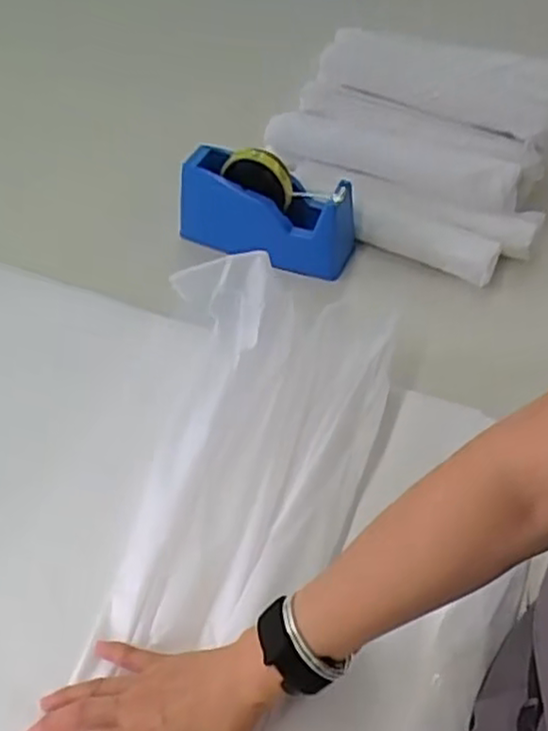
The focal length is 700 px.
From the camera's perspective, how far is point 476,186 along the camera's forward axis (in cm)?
76.4

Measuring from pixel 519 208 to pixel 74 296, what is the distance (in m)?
0.49

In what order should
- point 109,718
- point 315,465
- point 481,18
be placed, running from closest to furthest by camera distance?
point 109,718, point 315,465, point 481,18

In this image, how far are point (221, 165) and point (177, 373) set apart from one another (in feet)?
0.73

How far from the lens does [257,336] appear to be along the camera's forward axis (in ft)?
2.01

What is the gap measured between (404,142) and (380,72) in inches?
2.89

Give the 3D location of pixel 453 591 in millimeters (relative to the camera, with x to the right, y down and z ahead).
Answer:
(103, 129, 388)

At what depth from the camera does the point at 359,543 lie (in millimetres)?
401

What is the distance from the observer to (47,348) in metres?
0.71

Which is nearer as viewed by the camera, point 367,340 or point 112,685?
point 112,685

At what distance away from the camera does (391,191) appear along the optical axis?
2.551ft

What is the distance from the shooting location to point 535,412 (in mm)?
352

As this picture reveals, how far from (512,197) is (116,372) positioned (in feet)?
1.53

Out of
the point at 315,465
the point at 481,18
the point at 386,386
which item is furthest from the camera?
the point at 481,18

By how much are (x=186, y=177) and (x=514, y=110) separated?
0.36 meters

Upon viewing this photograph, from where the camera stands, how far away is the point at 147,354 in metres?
0.70

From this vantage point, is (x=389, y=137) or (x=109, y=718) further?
(x=389, y=137)

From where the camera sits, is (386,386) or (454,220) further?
(454,220)

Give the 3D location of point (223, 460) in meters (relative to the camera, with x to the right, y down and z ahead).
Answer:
(-0.045, 0.085, 0.612)

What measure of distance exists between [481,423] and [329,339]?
0.16m

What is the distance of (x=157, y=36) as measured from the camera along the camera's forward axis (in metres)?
0.96

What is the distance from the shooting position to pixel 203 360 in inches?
27.54

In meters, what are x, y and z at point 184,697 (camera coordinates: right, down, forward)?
(-0.057, 0.209, 0.422)
